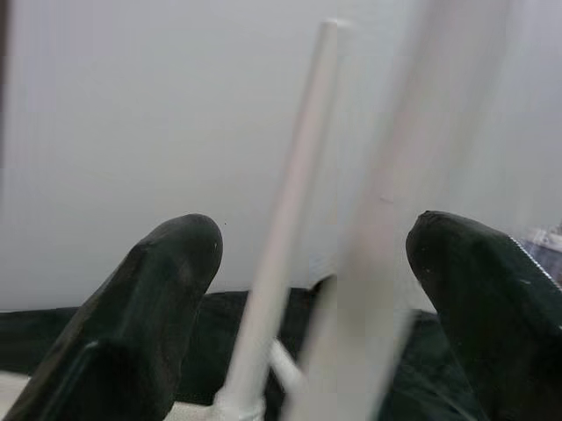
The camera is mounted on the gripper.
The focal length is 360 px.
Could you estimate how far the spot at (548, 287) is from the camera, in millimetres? 62
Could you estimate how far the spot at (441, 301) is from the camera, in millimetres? 83
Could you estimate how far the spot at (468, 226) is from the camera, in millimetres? 81
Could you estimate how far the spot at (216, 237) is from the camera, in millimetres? 101
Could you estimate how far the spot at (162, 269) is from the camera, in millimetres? 67
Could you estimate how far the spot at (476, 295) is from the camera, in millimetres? 69
